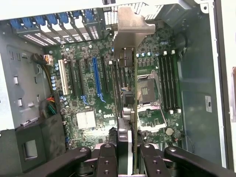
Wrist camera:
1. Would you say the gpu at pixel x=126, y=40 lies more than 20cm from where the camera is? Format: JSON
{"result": false}
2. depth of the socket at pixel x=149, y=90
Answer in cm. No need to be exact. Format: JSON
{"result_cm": 37}
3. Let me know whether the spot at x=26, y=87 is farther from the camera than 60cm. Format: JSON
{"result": false}
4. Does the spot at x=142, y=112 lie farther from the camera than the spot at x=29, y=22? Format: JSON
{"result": true}
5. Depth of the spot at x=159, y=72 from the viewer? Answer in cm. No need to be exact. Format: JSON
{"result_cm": 37}
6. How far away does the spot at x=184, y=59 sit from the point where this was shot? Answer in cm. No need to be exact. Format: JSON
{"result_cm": 34}
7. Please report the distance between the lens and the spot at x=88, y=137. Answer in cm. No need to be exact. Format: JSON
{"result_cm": 37}
